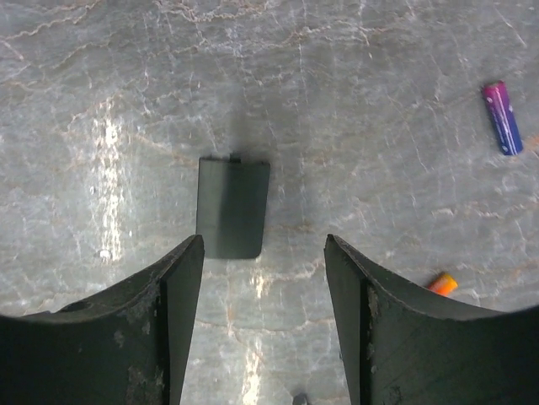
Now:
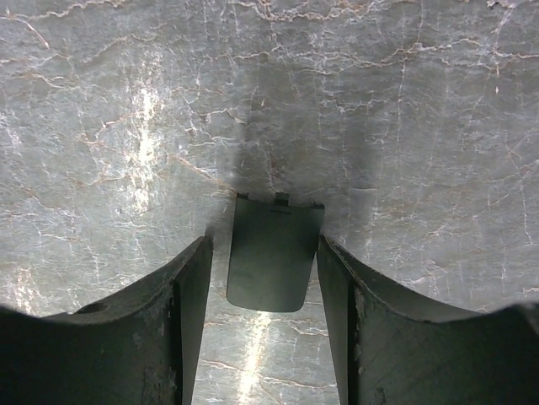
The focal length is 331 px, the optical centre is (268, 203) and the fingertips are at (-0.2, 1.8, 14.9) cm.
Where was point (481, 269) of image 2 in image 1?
[395, 199]
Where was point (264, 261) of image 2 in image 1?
[226, 217]
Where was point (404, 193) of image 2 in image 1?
[321, 143]
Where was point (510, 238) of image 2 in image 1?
[411, 170]
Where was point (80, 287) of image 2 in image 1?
[64, 266]
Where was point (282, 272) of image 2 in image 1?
[242, 224]
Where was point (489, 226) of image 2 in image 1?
[393, 162]
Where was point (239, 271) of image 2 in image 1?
[204, 228]
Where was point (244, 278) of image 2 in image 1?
[209, 233]
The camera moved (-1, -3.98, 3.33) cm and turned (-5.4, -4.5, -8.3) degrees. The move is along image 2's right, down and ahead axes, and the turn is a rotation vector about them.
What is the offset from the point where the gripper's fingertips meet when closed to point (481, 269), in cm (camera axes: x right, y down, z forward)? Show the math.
Same point in image 1: (395, 199)
Lens distortion: small
Corrected for the turn = (395, 199) rotated by (5.4, 4.5, 8.3) degrees = (428, 188)
Disparity in y = 188 - 269 = -81 px
Pixels from centre = 188 - 203 = -15 px
Depth = (focal length · move down - pixels from centre · move ahead) / disparity = (331 · (-3.98) - (-15) · 3.33) / (-81) = (-1317.38 - (-49.95)) / (-81) = -1267.43 / (-81) = 15.6 cm
Right of the camera ≈ 10.2 cm
Down from the camera ≈ 3.2 cm
From the fingertips = (right, down, depth) - fingertips = (10.2, 3.2, 15.6) - (-0.2, 1.8, 14.9) = (10.4, 1.4, 0.7) cm
Is that point where the fingertips would close? no
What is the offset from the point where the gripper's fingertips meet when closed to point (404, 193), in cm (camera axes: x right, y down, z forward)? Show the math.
Same point in image 1: (321, 143)
Lens distortion: small
Corrected for the turn = (321, 143) rotated by (5.4, 4.5, 8.3) degrees = (360, 120)
Disparity in y = 120 - 193 = -73 px
Pixels from centre = 120 - 203 = -83 px
Depth = (focal length · move down - pixels from centre · move ahead) / disparity = (331 · (-3.98) - (-83) · 3.33) / (-73) = (-1317.38 - (-276.39)) / (-73) = -1040.99 / (-73) = 14.3 cm
Right of the camera = (x - centre x) · depth / focal length = (404 - 268) · 14.3 / 331 = 5.9 cm
Down from the camera = (y - centre y) · depth / focal length = (193 - 203) · 14.3 / 331 = -0.4 cm
From the fingertips = (right, down, depth) - fingertips = (5.9, -0.4, 14.3) - (-0.2, 1.8, 14.9) = (6.1, -2.2, -0.6) cm
Is that point where the fingertips would close? no
